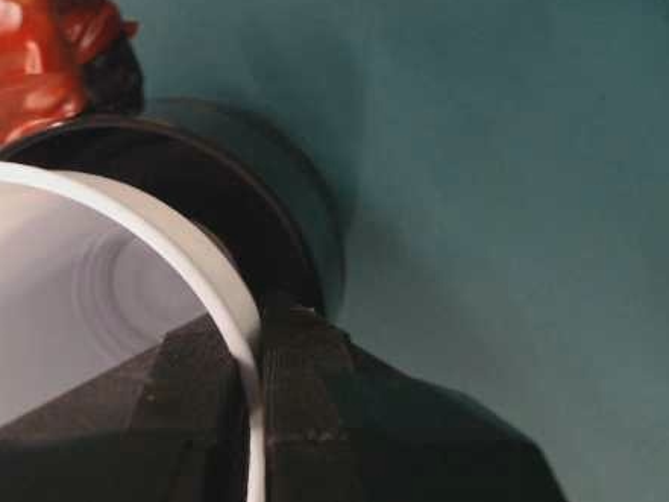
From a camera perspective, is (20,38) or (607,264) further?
(607,264)

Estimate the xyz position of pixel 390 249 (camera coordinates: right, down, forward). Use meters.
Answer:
(0.013, 0.000, 0.223)

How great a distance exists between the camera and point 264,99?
21.8cm

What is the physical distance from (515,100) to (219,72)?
6.6 cm

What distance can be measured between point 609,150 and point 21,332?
0.431 ft

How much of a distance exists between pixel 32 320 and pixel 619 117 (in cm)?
13.2

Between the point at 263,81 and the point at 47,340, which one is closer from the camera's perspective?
the point at 47,340

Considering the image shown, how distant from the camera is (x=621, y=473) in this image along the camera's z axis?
0.23 meters

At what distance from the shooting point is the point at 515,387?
22.8 cm

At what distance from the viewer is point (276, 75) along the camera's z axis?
0.22 meters

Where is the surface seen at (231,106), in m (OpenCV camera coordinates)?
(-0.023, -0.033, 0.218)

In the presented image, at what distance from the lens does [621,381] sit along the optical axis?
22.6 centimetres

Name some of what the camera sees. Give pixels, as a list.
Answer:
- black holder [260,199]

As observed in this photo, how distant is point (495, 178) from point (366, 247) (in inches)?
1.31

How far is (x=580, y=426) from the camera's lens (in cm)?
22.9

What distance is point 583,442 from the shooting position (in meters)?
0.23

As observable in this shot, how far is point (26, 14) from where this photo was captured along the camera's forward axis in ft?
0.49
